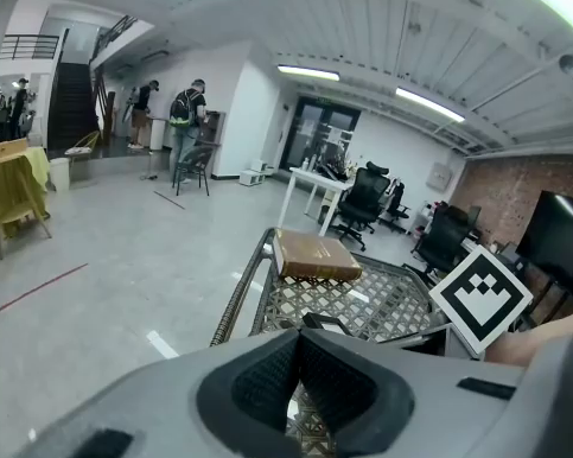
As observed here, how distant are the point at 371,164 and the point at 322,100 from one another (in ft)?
10.761

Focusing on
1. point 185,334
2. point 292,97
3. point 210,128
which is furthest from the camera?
point 292,97

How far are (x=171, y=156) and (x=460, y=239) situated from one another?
14.330ft

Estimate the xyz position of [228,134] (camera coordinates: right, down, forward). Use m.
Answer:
(-1.115, -1.810, 3.188)

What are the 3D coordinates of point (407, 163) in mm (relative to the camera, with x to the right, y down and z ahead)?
(3049, -1733, 3915)

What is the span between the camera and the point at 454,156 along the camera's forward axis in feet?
11.097

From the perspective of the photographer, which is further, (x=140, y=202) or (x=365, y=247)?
(x=365, y=247)

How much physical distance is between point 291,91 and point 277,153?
5.840 feet

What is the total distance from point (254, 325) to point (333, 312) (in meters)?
0.172

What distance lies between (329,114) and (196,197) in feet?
13.849

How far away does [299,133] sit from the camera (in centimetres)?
498.0

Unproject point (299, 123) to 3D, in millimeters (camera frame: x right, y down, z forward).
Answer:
(355, -3100, 4909)

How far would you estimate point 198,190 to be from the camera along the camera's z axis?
2685mm

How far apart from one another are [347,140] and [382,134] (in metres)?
0.947

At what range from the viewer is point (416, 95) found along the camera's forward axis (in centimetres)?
210.4

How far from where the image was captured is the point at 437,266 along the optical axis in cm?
156.7

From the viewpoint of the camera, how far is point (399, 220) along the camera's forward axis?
4312mm

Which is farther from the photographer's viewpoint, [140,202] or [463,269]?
[140,202]

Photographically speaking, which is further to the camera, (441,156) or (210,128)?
(441,156)

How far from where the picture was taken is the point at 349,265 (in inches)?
17.12

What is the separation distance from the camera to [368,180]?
2.427 meters

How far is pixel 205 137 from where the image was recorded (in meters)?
3.180

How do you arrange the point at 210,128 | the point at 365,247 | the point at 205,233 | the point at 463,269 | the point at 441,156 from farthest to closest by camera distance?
the point at 441,156 → the point at 210,128 → the point at 365,247 → the point at 205,233 → the point at 463,269
